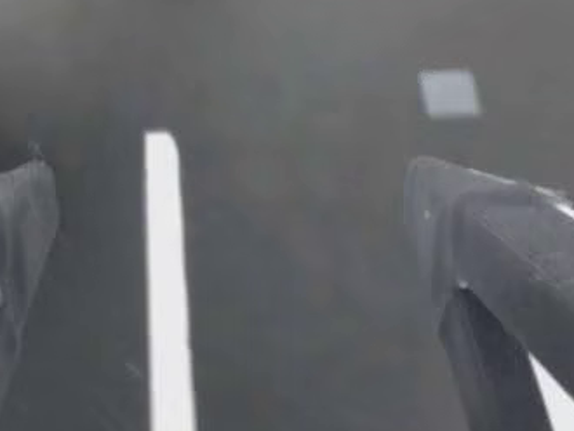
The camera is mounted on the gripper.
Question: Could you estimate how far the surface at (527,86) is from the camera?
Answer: Approx. 39.7 centimeters.

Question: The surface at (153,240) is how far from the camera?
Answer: Approx. 35.7 centimeters.

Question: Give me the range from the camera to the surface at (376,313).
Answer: Approx. 35.3 centimeters.

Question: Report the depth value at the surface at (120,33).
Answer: Approx. 39.4 centimeters.

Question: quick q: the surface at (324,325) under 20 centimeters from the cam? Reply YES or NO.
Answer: NO.

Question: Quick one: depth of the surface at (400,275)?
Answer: Approx. 36.0 centimeters.

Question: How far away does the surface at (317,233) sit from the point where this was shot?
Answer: Approx. 36.4 centimeters.

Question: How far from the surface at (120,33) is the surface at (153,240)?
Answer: Approx. 8.4 centimeters.

